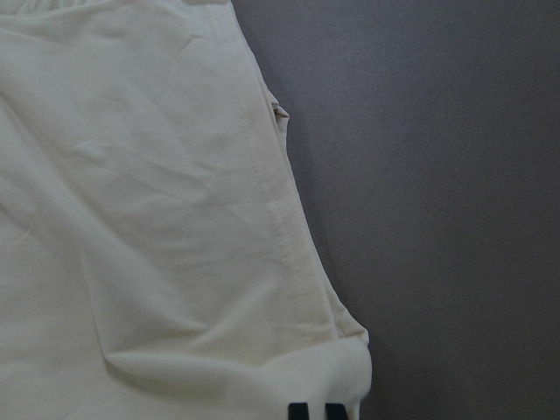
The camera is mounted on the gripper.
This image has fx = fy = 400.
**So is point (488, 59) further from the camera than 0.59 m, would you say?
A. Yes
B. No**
B. No

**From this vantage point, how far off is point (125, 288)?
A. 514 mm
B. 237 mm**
B. 237 mm

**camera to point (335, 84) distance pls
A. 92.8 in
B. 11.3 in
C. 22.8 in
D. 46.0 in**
B. 11.3 in

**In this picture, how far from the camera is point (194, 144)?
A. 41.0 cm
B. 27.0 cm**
B. 27.0 cm

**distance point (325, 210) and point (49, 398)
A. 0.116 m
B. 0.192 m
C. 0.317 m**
B. 0.192 m

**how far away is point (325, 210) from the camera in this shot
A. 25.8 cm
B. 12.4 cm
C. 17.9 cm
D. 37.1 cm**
A. 25.8 cm

